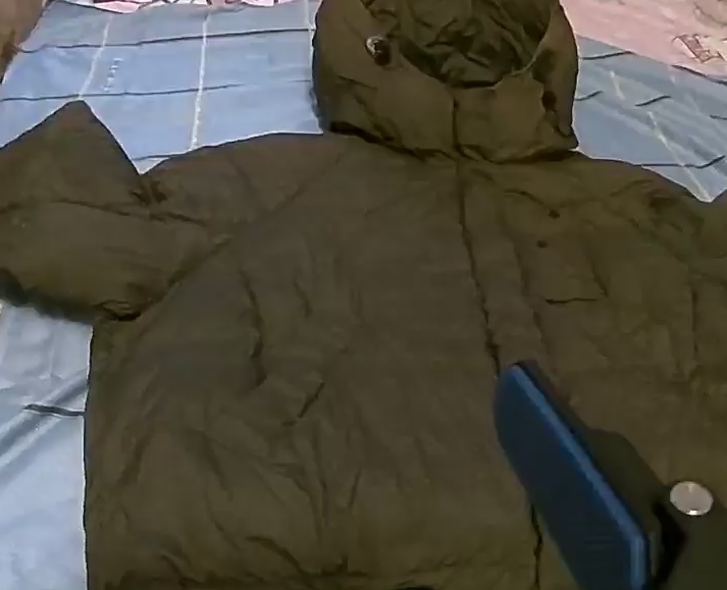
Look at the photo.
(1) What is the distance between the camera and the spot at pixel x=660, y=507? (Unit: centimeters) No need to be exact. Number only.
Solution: 8
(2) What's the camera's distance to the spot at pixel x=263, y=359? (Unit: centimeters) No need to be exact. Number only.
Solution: 44
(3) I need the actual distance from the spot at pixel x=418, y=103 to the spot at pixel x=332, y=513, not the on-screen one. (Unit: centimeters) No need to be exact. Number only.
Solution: 44
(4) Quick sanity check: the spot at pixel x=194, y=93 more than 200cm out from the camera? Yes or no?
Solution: no
